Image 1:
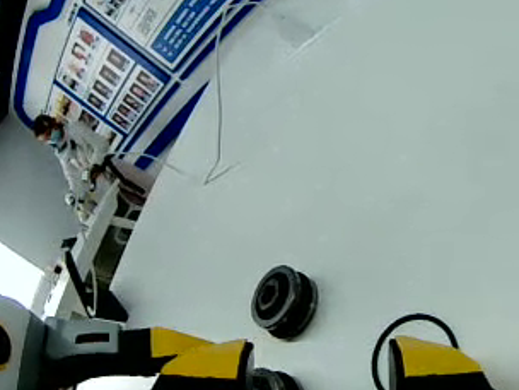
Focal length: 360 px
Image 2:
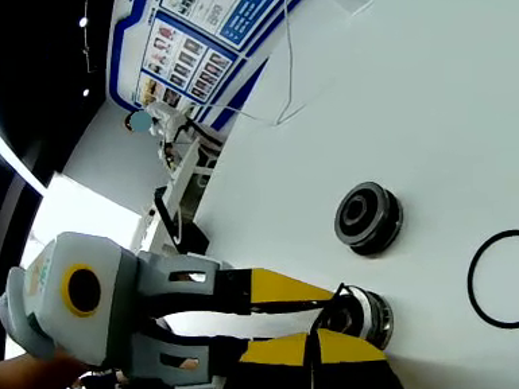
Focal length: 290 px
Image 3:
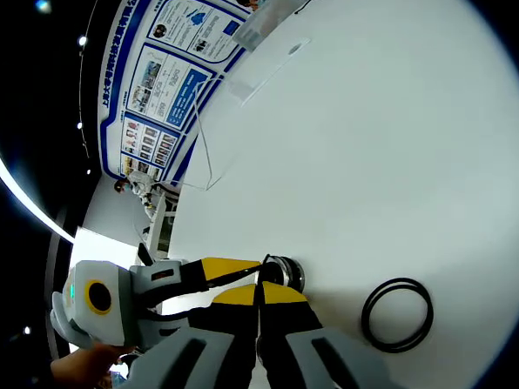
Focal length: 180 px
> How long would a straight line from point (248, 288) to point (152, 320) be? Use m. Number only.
0.11
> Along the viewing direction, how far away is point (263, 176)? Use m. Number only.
0.24
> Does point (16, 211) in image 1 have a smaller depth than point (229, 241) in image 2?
No.
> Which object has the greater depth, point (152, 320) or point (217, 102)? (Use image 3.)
point (217, 102)
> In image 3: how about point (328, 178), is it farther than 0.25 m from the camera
No.
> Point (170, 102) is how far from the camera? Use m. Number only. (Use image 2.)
3.83
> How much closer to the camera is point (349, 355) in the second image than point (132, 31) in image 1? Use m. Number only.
2.53
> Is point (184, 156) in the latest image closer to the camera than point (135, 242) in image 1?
No.
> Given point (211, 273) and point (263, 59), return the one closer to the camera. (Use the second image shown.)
point (211, 273)
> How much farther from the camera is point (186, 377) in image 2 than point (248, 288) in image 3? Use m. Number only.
0.03
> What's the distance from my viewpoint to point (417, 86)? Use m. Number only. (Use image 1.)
0.24
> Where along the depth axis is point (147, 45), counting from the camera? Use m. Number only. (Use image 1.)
2.70
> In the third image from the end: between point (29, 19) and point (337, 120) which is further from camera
point (29, 19)
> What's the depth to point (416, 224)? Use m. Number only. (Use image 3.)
0.08
